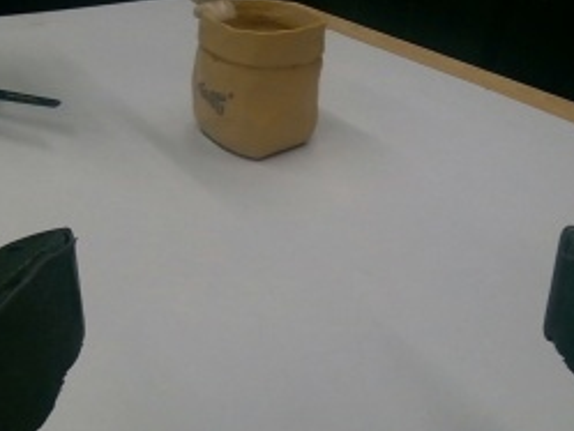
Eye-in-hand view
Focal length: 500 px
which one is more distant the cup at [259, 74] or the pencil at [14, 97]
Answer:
the pencil
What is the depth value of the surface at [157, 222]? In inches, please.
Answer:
10 in
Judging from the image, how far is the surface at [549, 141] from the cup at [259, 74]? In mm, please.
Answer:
221 mm
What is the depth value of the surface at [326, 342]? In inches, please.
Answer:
8 in
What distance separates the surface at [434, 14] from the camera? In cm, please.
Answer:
149 cm
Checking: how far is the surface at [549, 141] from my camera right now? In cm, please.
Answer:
36 cm
